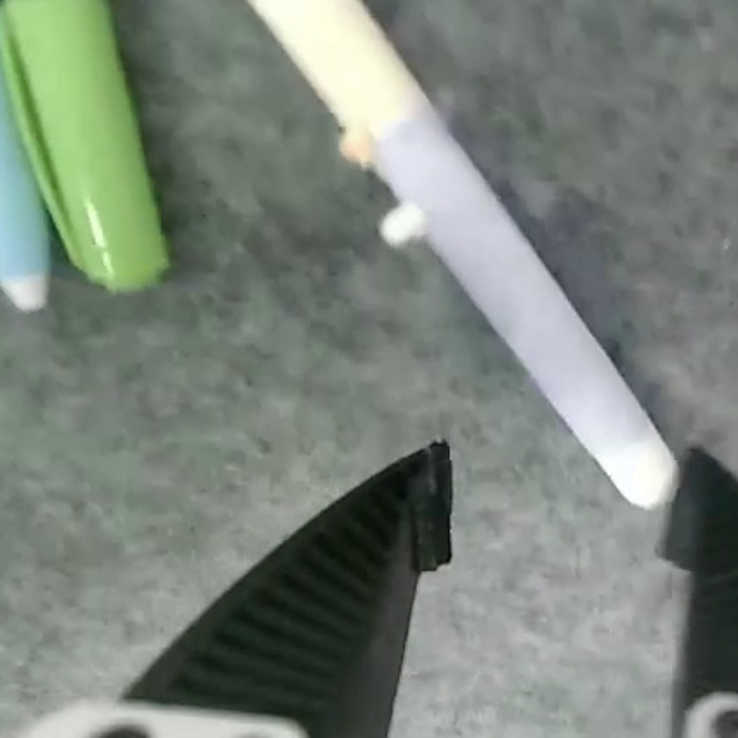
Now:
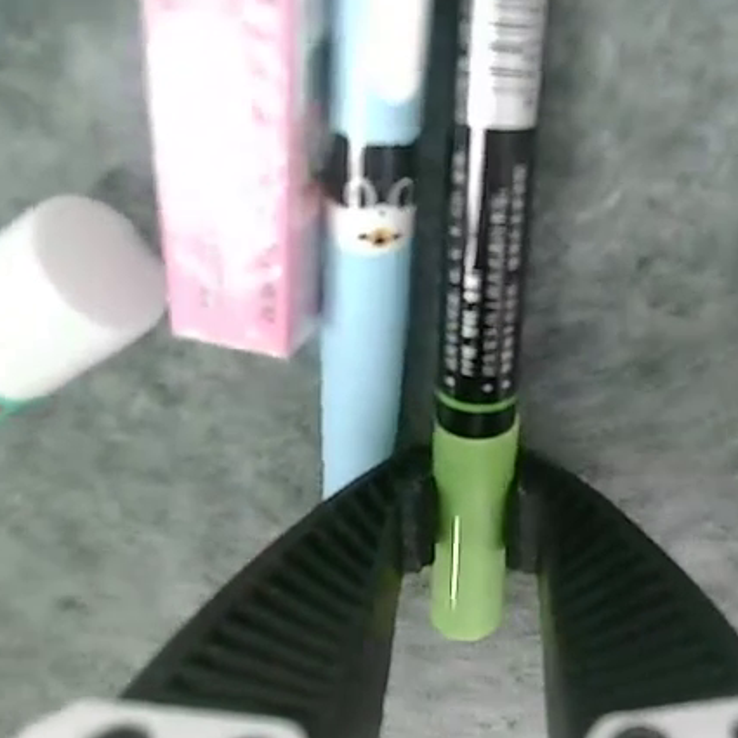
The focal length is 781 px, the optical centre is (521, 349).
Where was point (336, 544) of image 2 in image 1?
on the gripper
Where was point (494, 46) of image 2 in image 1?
out of view
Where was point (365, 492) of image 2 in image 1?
on the gripper
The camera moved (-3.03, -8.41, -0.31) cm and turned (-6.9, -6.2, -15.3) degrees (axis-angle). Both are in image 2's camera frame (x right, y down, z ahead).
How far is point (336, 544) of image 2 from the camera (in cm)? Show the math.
Same point in image 1: it moves with the camera, so can't triangulate
Depth ≈ 9.9 cm
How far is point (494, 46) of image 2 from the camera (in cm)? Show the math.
Same point in image 1: out of view, so can't triangulate
Depth ≈ 7.9 cm
